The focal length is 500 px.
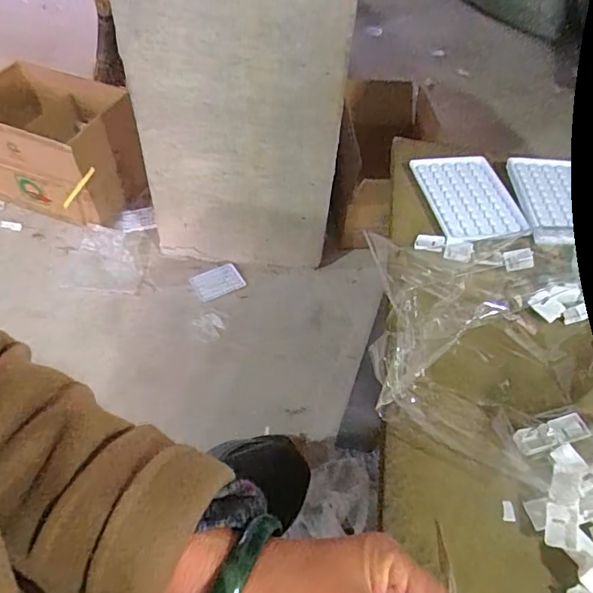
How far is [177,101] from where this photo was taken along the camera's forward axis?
997 mm

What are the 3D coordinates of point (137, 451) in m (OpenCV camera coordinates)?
(-0.083, 0.081, 0.261)

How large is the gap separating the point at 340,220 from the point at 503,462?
0.97m

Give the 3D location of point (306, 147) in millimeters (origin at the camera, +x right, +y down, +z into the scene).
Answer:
(22, -320, 1071)

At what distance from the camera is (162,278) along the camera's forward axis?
1339mm

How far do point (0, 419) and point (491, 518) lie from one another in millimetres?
314

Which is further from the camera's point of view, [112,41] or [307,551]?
[112,41]

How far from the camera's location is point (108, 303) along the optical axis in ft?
4.24

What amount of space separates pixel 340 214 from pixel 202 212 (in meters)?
0.35

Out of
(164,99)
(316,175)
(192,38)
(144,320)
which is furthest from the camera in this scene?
(144,320)

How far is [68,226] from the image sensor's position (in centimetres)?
137.8

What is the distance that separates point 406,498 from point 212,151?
0.91m

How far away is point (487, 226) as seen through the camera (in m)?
0.52

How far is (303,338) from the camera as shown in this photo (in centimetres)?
124.4

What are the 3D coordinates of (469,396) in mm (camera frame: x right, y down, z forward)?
(135, 78, 390)

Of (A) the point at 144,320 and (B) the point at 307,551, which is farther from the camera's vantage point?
(A) the point at 144,320

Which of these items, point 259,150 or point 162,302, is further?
point 162,302

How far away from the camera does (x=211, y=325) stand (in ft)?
4.12

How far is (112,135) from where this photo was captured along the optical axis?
4.411 feet

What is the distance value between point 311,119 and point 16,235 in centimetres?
93.4

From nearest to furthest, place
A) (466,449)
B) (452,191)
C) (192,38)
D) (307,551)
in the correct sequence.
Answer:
(307,551) → (466,449) → (452,191) → (192,38)

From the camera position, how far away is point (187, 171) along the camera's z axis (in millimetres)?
1150

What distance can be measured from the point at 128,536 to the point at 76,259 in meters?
1.25
